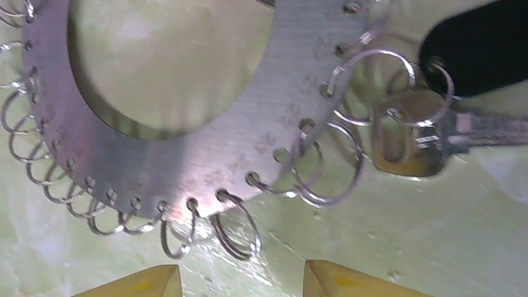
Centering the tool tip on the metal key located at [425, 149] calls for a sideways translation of 5.1 centimeters to the right.
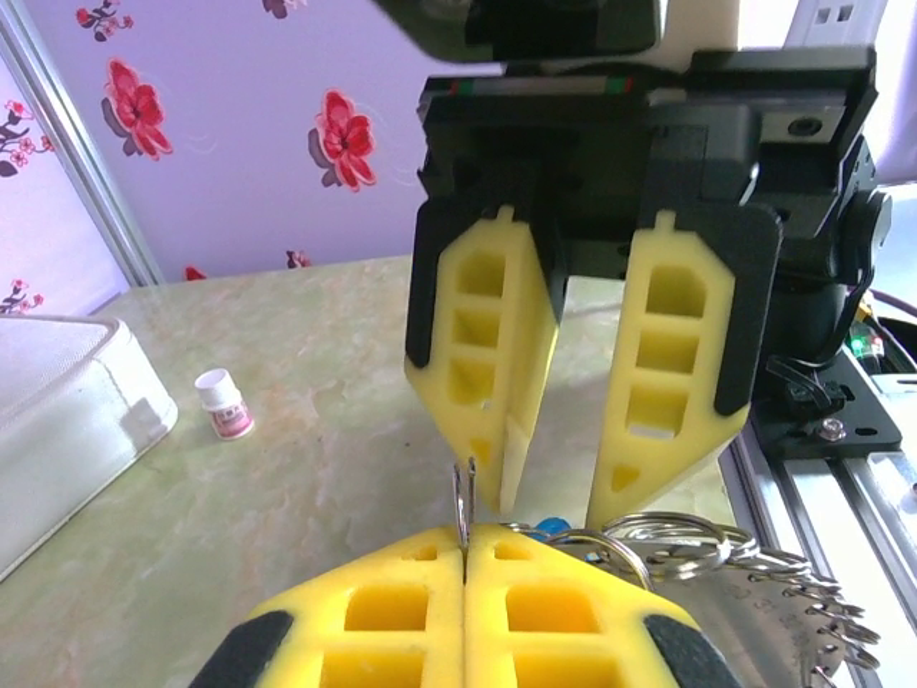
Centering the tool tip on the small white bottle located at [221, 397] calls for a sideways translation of 18.4 centimeters to the left.
